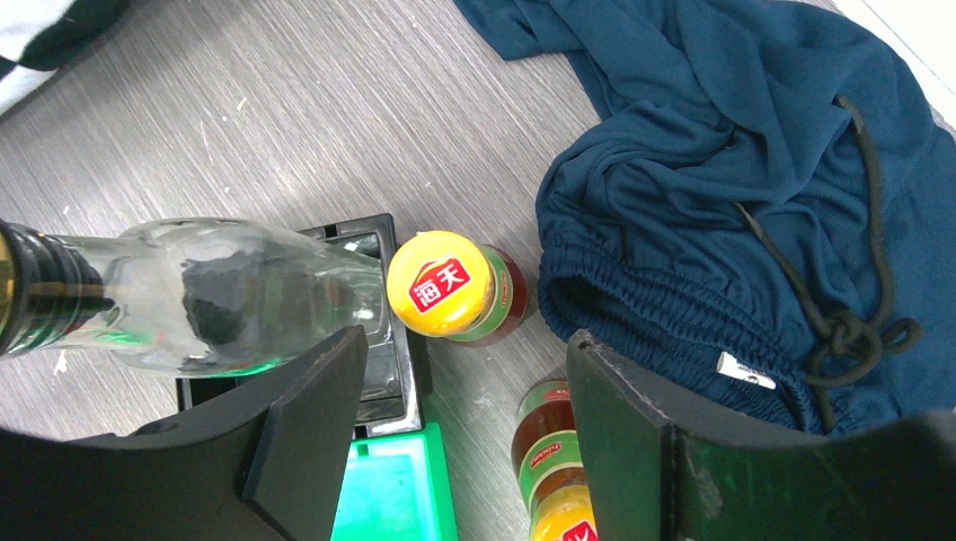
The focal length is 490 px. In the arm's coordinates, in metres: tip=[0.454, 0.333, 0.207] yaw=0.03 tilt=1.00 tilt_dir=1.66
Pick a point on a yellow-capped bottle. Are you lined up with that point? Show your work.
Yellow-capped bottle: pixel (456, 286)
Spot straight below the gripper: (462, 335)
Error right in the image ≈ -0.002 m
Error up in the image ≈ 0.015 m
Image right, in the arm's axes = (cos(yaw), sin(yaw)) = (cos(0.03), sin(0.03)) = (1.000, 0.030)
Image up, in the arm's axes = (-sin(yaw), cos(yaw)) = (-0.030, 1.000)
Move = error right × image right + error up × image up = -0.002 × (1.000, 0.030) + 0.015 × (-0.030, 1.000) = (-0.002, 0.015) m
Goal = tip + move = (0.454, 0.333) + (-0.002, 0.015) = (0.452, 0.348) m
Distance to move = √((-0.002)² + 0.015²) = 0.015 m
Lined up (within 0.02 m)? 0.015 < 0.02, so yes
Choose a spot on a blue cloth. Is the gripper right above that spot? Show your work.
Blue cloth: pixel (715, 76)
Spot straight below the gripper: (462, 335)
Error right in the image ≈ 0.136 m
Error up in the image ≈ 0.152 m
Image right, in the arm's axes = (cos(yaw), sin(yaw)) = (cos(0.03), sin(0.03)) = (1.000, 0.030)
Image up, in the arm's axes = (-sin(yaw), cos(yaw)) = (-0.030, 1.000)
Move = error right × image right + error up × image up = 0.136 × (1.000, 0.030) + 0.152 × (-0.030, 1.000) = (0.131, 0.156) m
Goal = tip + move = (0.454, 0.333) + (0.131, 0.156) = (0.585, 0.489) m
Distance to move = √(0.131² + 0.156²) = 0.204 m
Lined up (within 0.02 m)? 0.204 ≥ 0.02, so no
